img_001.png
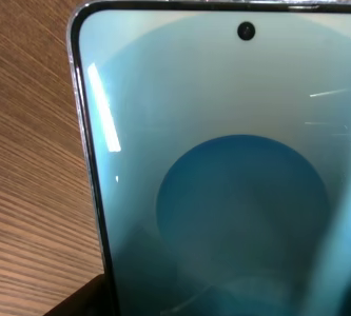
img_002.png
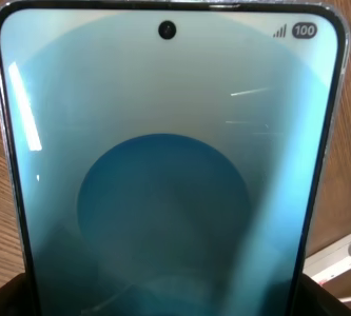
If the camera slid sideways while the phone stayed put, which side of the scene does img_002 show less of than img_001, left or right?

Left

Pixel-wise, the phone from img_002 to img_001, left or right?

Right

